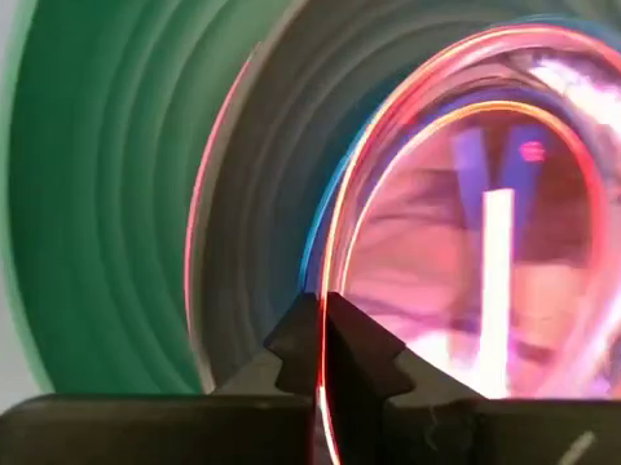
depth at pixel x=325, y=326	0.088m
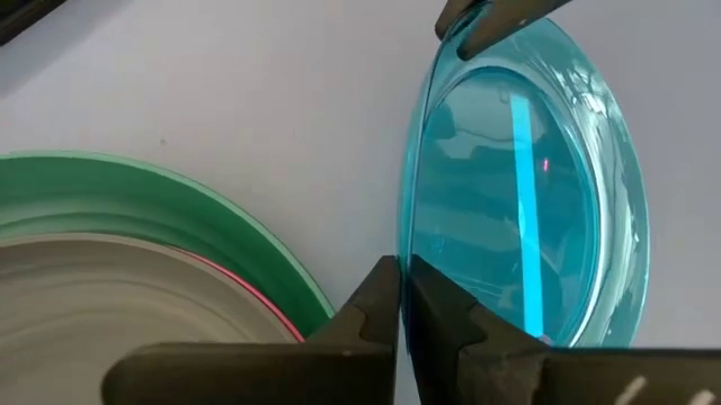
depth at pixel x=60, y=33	0.194m
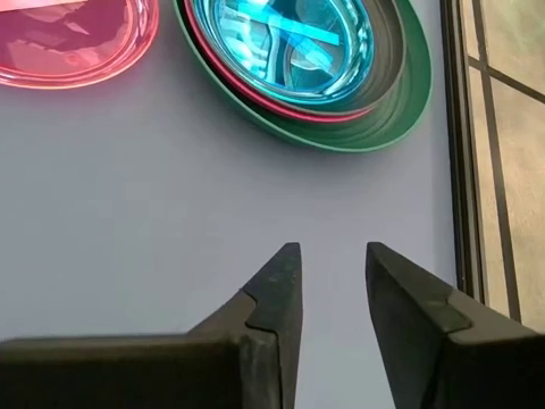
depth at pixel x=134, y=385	0.037m
